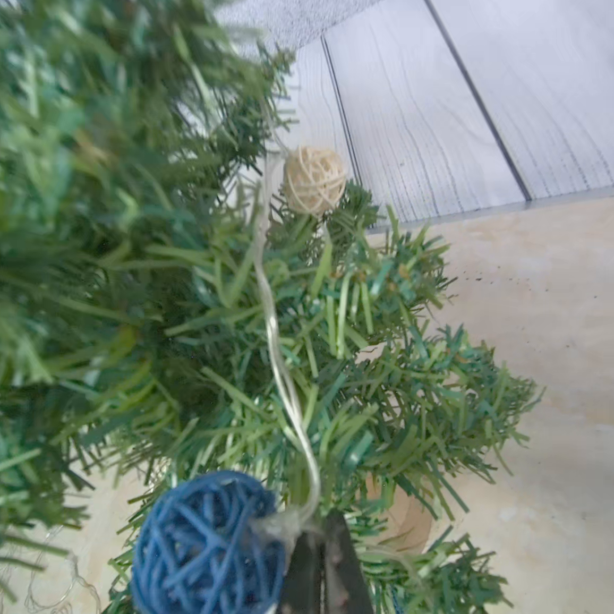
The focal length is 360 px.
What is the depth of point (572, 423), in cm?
26.3
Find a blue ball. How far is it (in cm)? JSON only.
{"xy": [209, 566], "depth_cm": 7.2}
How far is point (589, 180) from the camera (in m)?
0.405
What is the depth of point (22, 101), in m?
0.074
